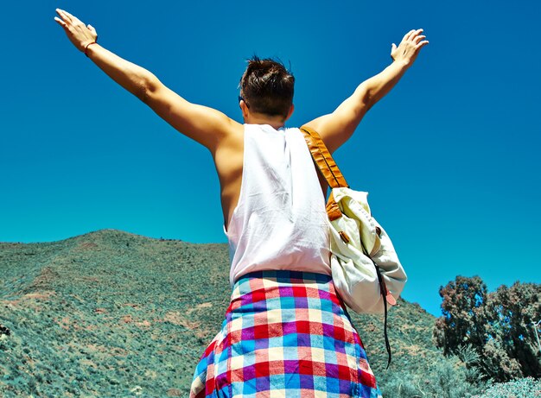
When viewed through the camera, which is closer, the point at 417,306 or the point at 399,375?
the point at 399,375

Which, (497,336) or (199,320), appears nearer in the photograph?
(497,336)

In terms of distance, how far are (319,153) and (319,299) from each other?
61 cm

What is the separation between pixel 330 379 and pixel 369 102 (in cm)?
135

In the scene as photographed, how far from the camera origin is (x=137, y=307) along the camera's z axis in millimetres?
15094

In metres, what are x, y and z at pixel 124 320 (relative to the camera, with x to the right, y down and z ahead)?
(-3.72, 3.12, 13.63)

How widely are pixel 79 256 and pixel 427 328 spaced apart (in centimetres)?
1278

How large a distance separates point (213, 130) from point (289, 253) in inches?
23.8

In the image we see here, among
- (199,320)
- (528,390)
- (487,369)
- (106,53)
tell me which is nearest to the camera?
(106,53)

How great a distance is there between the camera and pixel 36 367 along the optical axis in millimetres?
8414

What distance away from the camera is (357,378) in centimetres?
178

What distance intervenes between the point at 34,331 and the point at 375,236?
390 inches

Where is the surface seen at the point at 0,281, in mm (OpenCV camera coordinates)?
(-9173, 2818, 18109)

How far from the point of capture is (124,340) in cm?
1196

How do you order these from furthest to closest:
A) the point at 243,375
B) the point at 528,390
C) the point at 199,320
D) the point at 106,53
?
the point at 199,320 > the point at 528,390 > the point at 106,53 > the point at 243,375

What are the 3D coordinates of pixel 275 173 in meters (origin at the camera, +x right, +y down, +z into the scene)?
(0.02, -0.09, 2.00)

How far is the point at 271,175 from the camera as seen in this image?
2004 mm

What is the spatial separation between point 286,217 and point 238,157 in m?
0.33

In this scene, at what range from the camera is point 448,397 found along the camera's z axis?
811cm

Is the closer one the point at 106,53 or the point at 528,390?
the point at 106,53

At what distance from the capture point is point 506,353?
9.12 metres

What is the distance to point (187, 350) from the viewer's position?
12.5 meters

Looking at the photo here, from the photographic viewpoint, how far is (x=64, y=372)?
8.83m
